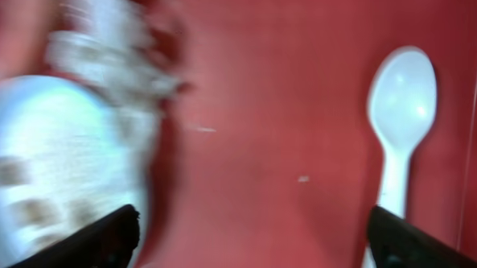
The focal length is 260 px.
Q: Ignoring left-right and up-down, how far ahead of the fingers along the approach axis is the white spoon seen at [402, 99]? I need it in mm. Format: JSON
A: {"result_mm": 60}
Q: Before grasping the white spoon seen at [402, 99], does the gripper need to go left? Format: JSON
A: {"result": false}
